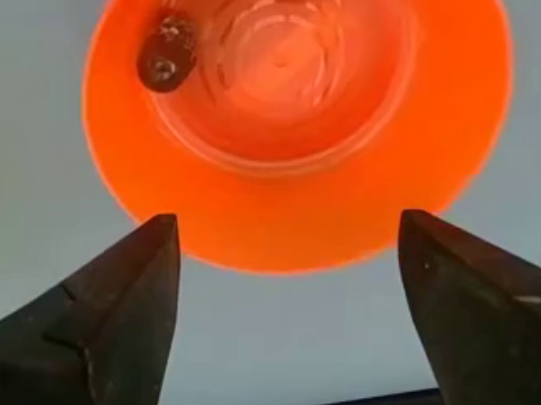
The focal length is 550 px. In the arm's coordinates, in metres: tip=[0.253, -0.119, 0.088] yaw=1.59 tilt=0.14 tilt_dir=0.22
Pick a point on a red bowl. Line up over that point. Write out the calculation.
Red bowl: pixel (297, 72)
Where the gripper would land: (259, 80)
Offset right in the picture ≈ 0.013 m
Offset up in the picture ≈ 0.003 m
Picture right, in the arm's axes = (cos(yaw), sin(yaw)) = (cos(1.59), sin(1.59)) = (-0.019, 1.000)
Picture up, in the arm's axes = (-sin(yaw), cos(yaw)) = (-1.000, -0.019)
Move = offset right × picture right + offset up × picture up = 0.013 × (-0.019, 1.000) + 0.003 × (-1.000, -0.019) = (-0.003, 0.013) m
New position = tip + move = (0.253, -0.119) + (-0.003, 0.013) = (0.250, -0.106) m
Length of the move = √((-0.003)² + 0.013²) = 0.013 m
Already lined up (within 0.02 m)? 0.013 < 0.02, so yes
